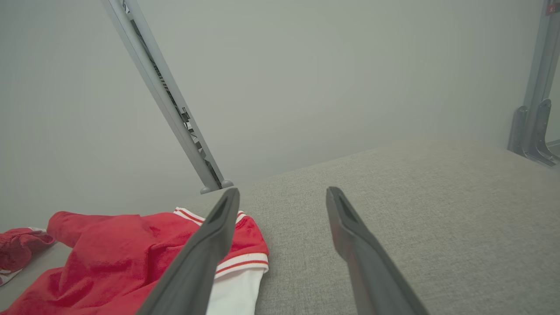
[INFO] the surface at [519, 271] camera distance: 15 centimeters
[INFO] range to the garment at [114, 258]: 23 centimeters
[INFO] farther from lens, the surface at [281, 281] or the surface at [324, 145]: the surface at [324, 145]
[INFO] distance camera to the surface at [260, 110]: 61 centimeters
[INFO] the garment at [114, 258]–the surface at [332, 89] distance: 56 centimeters
